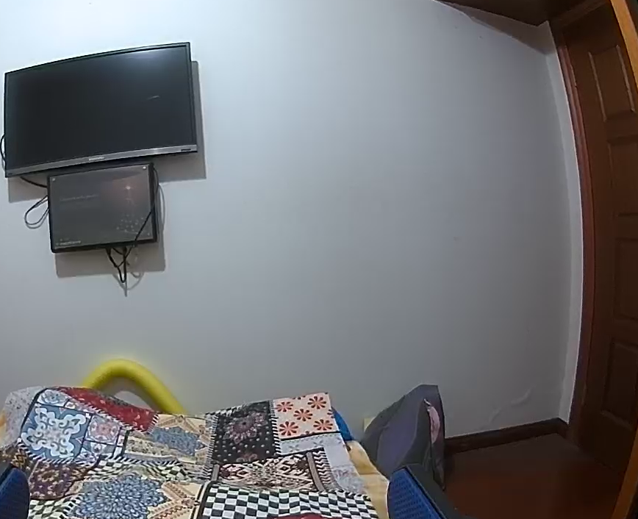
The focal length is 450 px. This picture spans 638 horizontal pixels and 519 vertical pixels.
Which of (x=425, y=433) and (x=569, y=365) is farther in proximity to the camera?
(x=569, y=365)

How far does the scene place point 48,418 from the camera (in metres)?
0.738

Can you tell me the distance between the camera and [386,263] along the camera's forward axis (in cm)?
177.9

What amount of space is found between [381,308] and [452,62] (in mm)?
1138

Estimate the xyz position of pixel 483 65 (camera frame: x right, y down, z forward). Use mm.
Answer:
(798, -906, 1884)

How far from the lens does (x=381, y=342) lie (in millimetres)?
1784

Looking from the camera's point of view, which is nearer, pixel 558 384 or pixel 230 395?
pixel 230 395

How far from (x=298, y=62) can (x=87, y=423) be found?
148.7 cm

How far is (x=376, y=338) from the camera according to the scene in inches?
70.05

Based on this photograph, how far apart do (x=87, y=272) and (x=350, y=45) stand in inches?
54.33

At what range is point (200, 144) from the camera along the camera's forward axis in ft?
5.259

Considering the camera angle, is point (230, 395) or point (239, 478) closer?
point (239, 478)

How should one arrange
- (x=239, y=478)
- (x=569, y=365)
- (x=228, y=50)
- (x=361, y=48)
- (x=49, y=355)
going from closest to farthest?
1. (x=239, y=478)
2. (x=49, y=355)
3. (x=228, y=50)
4. (x=361, y=48)
5. (x=569, y=365)

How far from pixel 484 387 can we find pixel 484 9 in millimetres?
1767

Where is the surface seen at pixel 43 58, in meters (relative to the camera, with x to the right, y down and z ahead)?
(-1.010, -0.866, 1.449)

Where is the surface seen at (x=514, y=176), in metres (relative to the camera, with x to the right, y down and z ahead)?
(0.904, -0.400, 1.922)

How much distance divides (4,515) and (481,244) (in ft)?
6.479

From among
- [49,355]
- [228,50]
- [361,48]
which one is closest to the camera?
[49,355]

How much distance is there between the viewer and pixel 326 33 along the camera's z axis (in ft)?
5.613

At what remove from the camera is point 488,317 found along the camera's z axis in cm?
190.5

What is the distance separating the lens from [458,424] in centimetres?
190.1

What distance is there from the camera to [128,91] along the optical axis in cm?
147.0

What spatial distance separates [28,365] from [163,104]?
1.127 metres
